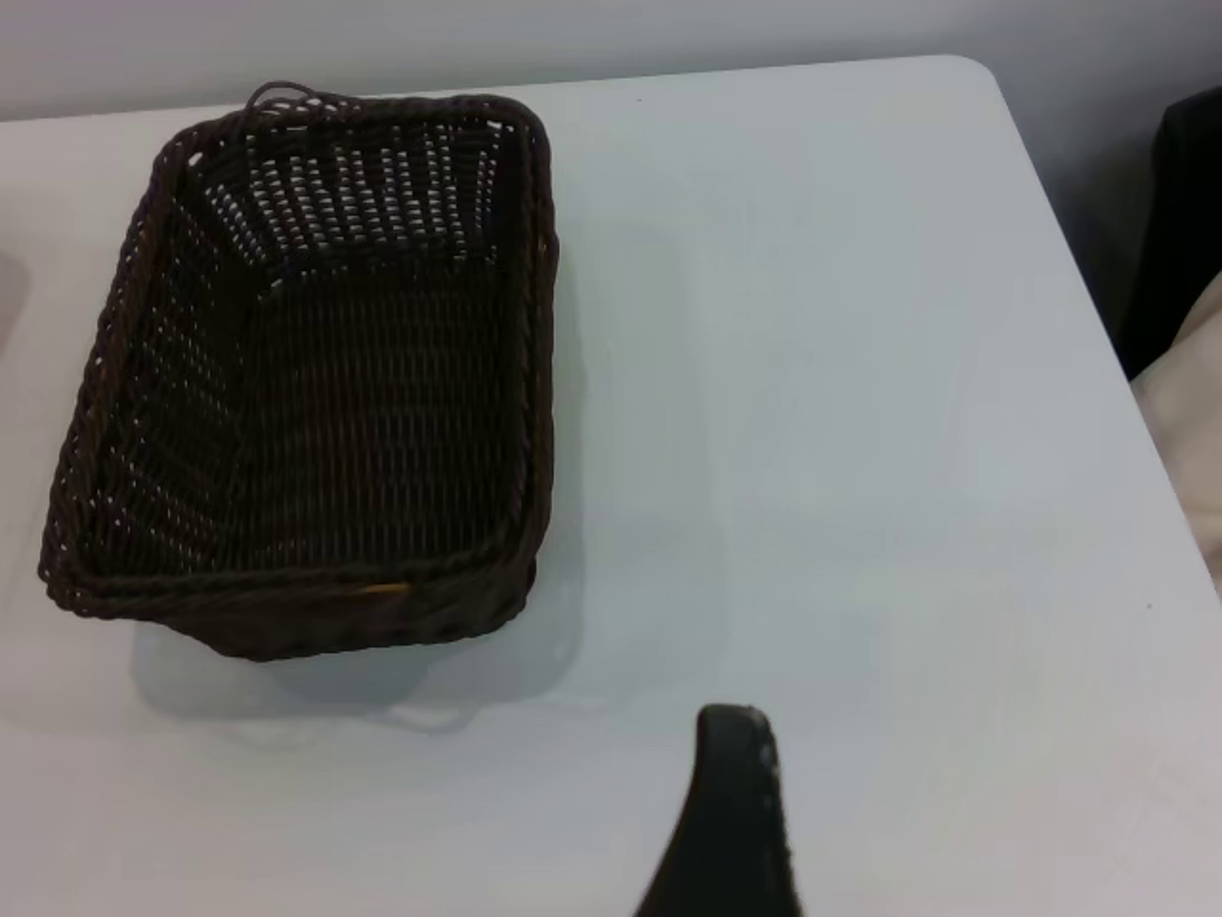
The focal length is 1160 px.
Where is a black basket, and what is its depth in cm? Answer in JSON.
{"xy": [316, 383], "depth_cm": 64.6}
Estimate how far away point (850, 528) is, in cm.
59.8
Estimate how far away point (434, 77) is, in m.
0.818
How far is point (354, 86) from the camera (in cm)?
82.0
